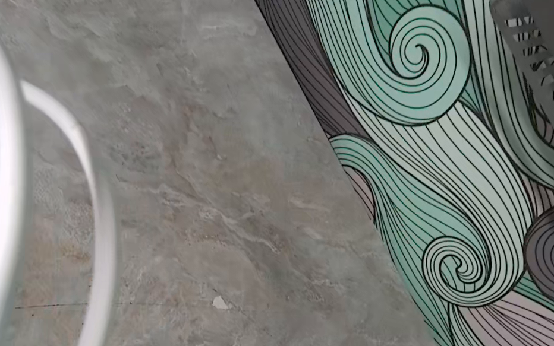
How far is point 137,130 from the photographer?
0.522 meters

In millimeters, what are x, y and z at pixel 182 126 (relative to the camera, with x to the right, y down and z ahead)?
(-127, -55, 559)

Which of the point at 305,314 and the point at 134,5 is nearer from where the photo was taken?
the point at 305,314

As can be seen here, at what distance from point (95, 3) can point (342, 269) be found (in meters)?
0.487

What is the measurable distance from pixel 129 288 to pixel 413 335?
443 mm

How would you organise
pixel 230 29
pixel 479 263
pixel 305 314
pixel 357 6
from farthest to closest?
pixel 230 29 > pixel 357 6 > pixel 479 263 > pixel 305 314

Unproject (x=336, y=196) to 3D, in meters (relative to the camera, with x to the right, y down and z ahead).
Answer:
(0.098, 0.040, 0.655)

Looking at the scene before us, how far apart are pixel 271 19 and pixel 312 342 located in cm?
53.1

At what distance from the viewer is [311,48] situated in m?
0.716

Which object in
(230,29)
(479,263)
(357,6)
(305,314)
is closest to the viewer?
(305,314)

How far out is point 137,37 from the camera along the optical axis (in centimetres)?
58.4

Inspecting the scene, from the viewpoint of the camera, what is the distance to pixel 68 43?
524 millimetres

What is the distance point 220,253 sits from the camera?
0.506 m

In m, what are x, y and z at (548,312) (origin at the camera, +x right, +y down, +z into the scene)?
(0.371, 0.180, 0.526)

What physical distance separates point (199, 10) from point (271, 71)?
14.1 centimetres

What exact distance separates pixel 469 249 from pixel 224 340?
1.254ft

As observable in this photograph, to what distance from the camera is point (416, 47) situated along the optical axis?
1.931 feet

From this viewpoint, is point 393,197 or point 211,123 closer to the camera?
point 211,123

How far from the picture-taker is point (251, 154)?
0.600 metres

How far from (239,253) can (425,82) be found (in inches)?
13.56

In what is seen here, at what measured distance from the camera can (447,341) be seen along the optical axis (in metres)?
0.640

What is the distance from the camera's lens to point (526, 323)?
0.549 m

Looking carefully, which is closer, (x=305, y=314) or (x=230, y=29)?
(x=305, y=314)
